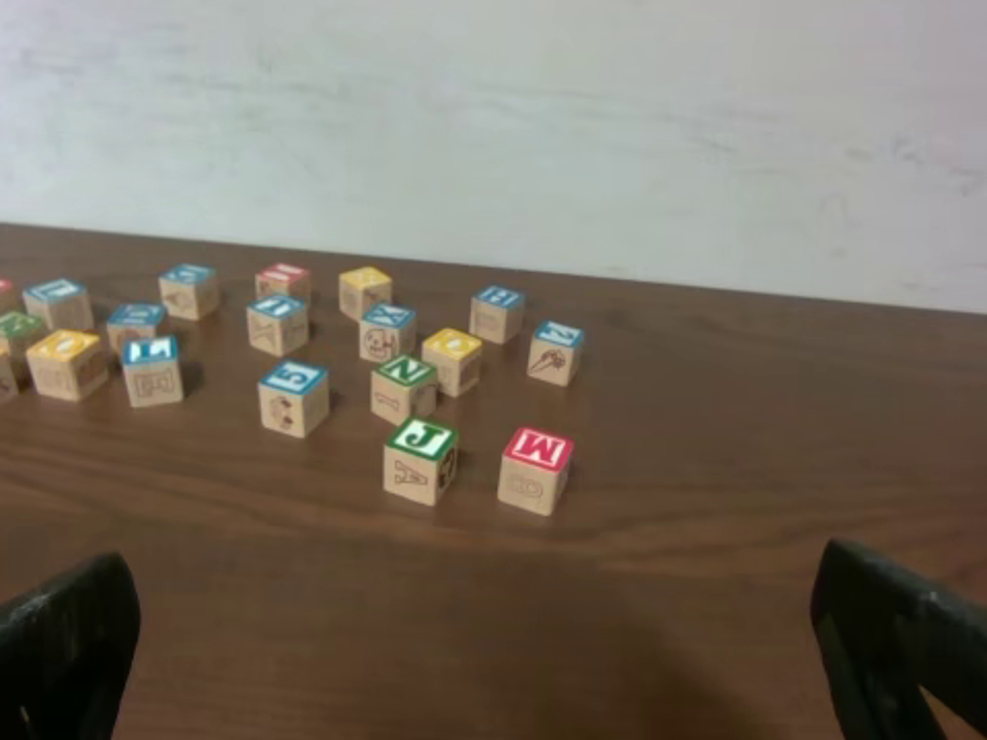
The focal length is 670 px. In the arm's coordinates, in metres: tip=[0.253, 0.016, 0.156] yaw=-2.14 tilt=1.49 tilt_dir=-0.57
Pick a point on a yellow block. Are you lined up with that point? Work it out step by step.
Yellow block: pixel (64, 342)
Going straight down, the gripper lands: below the image
Error right in the image ≈ -0.237 m
Error up in the image ≈ 0.287 m
Image right, in the arm's axes = (cos(yaw), sin(yaw)) = (cos(-2.14), sin(-2.14)) = (-0.539, -0.842)
Image up, in the arm's axes = (-sin(yaw), cos(yaw)) = (0.842, -0.539)
Move = error right × image right + error up × image up = -0.237 × (-0.539, -0.842) + 0.287 × (0.842, -0.539) = (0.369, 0.045) m
Target = tip + move = (0.253, 0.016) + (0.369, 0.045) = (0.622, 0.061) m
Distance to move = √(0.369² + 0.045²) = 0.372 m
Lined up (within 0.02 m)? 0.372 ≥ 0.02, so no
